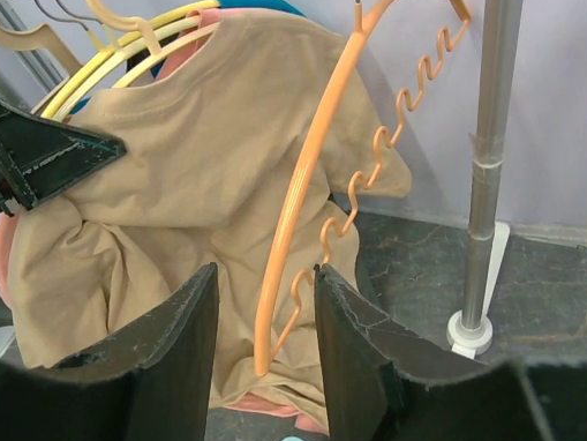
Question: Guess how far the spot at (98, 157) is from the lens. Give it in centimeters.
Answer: 33.9 cm

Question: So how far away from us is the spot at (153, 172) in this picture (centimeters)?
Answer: 39.0 cm

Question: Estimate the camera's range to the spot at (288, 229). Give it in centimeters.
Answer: 26.5 cm

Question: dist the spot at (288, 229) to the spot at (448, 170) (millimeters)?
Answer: 477 mm

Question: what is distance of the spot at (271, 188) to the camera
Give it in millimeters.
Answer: 506 mm

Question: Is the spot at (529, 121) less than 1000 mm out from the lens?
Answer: yes

